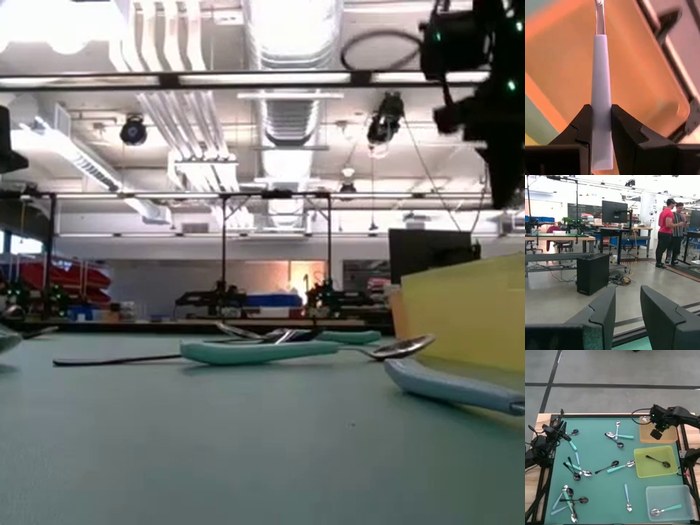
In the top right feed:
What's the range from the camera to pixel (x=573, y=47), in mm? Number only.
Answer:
250
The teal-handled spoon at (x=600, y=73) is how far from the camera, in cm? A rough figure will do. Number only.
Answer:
10
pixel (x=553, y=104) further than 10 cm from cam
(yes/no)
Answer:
Yes
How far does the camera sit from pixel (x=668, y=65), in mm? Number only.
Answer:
261
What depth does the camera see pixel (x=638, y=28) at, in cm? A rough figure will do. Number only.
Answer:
25
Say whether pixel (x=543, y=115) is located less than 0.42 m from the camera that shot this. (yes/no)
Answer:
Yes
